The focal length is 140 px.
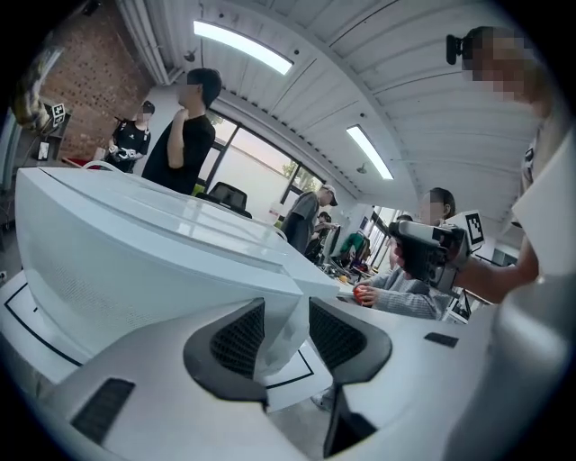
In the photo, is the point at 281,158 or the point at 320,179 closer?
the point at 281,158

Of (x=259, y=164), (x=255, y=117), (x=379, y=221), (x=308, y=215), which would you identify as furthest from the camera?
(x=379, y=221)

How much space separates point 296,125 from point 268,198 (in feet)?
5.794

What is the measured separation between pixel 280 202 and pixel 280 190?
0.298m

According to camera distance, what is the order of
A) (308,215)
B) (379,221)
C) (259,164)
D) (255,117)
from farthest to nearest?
(379,221) → (259,164) → (255,117) → (308,215)

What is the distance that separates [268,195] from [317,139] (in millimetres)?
1715

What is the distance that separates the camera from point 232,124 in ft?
7.951

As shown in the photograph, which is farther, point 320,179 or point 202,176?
point 320,179

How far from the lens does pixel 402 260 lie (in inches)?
8.65

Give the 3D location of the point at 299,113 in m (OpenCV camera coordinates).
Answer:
(0.199, -2.127, 2.004)

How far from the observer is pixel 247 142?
269.9 centimetres

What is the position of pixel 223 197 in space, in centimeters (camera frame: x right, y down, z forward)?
(-53.8, -28.1, 105.2)

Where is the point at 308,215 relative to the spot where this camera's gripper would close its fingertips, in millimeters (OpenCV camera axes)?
(182, -202, 1165)

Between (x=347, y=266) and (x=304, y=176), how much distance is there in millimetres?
3041

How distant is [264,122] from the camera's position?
2.365m

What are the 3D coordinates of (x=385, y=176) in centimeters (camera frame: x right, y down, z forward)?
(171.2, -97.3, 199.5)

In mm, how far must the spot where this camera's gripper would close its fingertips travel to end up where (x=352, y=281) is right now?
1623

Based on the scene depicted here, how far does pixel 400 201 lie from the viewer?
2.860m

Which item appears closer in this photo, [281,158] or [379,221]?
[281,158]

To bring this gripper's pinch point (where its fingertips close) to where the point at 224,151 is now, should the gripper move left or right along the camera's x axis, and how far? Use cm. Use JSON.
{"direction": "left", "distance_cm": 137.9}

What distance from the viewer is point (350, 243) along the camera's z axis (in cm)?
415.3

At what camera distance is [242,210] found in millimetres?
1144

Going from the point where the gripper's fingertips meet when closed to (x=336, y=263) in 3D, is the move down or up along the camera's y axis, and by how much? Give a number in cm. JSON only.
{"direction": "down", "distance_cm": 34.3}

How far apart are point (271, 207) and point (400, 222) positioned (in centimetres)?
279.1

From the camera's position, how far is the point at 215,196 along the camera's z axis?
1056mm

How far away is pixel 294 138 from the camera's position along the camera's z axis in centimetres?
270.0

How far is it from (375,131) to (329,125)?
2.639ft
